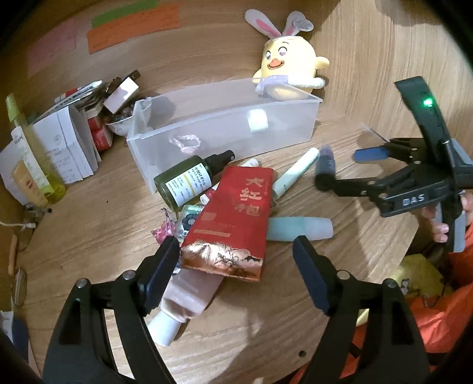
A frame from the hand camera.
Q1. In 'the green bottle @ column 189, row 177 is ___ the camera than the yellow plush chick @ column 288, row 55', which phrase, closer to or farther from, would make the sentence right?
A1. closer to

Q2. When handing tools across in bottom-to-top image order, which of the green bottle @ column 189, row 177 or the yellow plush chick passes over first?
A2. the green bottle

Q3. Sweeping your eyes left to right across the picture, which one do you see second, the green bottle @ column 189, row 177 or the yellow plush chick?
A3. the yellow plush chick

Q4. In which direction, leftward or rightward from the camera, would a sideways sweep of the yellow plush chick bring it into contact with the green bottle @ column 189, row 177?
A4. leftward

Q5. Would an on-camera flash light the yellow plush chick less strongly than the green bottle @ column 189, row 177?
A5. yes

